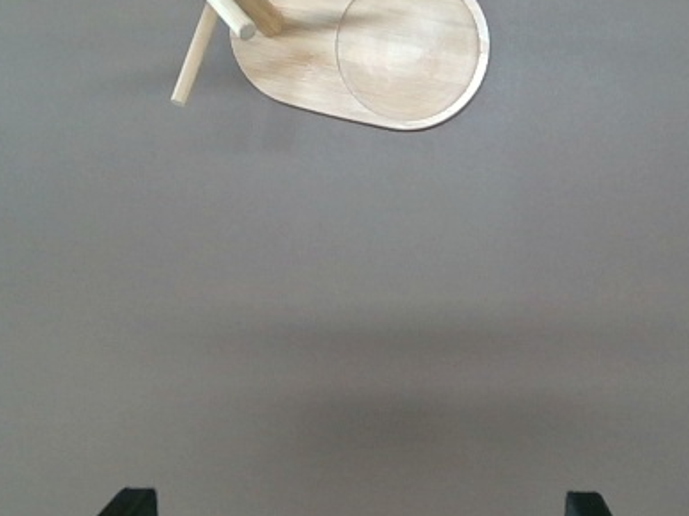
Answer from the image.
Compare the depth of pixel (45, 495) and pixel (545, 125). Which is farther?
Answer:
Pixel (45, 495), I'd say.
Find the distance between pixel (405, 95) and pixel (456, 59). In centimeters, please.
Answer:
My estimate is 5.1 centimeters.
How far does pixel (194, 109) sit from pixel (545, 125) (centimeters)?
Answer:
30.0 centimeters
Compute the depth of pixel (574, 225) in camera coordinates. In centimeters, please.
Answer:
It's roughly 57.0 centimeters from the lens.
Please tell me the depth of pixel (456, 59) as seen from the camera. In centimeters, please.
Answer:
Approximately 55.9 centimeters.
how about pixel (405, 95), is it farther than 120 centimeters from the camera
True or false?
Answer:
False.
